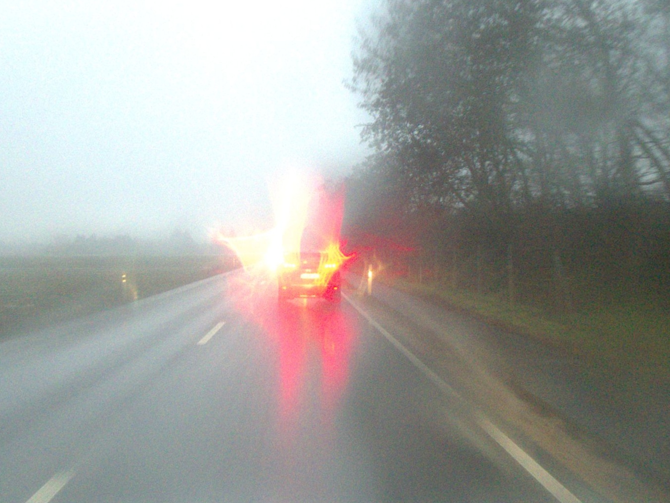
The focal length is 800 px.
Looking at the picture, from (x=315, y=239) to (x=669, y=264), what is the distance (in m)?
8.69

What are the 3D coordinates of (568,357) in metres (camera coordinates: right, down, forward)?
(4.11, 1.77, 14.17)

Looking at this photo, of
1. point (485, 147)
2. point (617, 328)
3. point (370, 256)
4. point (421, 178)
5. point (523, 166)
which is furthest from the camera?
point (421, 178)

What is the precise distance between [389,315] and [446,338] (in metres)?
3.73

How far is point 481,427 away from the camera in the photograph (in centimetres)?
711

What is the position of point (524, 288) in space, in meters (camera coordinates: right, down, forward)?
(6.68, 1.24, 28.31)

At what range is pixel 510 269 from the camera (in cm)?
3264

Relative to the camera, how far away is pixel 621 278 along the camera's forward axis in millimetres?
20783

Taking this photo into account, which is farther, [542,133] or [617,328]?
[542,133]

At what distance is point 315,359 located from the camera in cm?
2104

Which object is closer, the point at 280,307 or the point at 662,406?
the point at 662,406

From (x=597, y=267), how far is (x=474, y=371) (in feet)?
36.6

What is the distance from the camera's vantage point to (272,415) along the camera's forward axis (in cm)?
740

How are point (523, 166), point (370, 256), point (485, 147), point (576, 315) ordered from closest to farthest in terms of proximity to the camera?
point (576, 315)
point (523, 166)
point (370, 256)
point (485, 147)

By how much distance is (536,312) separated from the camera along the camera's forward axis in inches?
919

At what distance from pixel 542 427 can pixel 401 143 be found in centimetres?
2789

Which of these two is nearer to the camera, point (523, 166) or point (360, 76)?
point (360, 76)

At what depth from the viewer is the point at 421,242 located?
4779 centimetres

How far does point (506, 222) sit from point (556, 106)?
13.1m

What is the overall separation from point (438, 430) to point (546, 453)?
0.92m

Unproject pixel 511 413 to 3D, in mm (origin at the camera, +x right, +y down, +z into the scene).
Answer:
(1813, 1589, 8253)

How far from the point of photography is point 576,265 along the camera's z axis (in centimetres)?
2524

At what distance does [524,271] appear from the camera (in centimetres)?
2839
